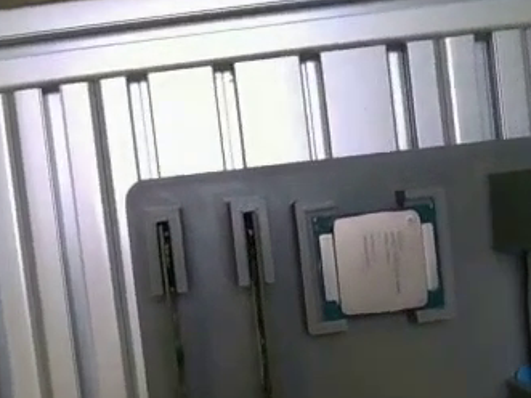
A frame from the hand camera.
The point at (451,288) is 0.020 m above the table.
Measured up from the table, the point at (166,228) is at 0.029 m.
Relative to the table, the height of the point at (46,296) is 0.000 m.
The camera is 0.292 m above the table.
